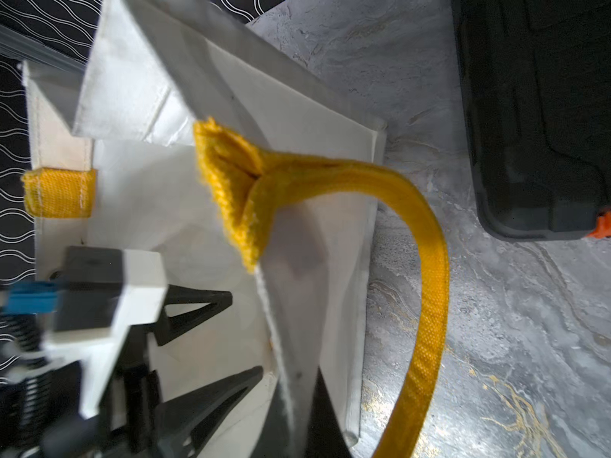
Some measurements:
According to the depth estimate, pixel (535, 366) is 211 millimeters from the camera.
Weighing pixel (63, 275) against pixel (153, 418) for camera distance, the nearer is pixel (63, 275).
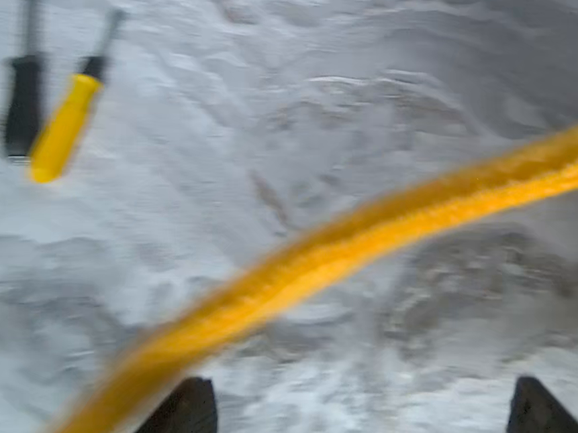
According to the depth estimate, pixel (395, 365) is 257 millimeters from the camera.
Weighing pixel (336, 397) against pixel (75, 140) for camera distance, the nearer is pixel (336, 397).
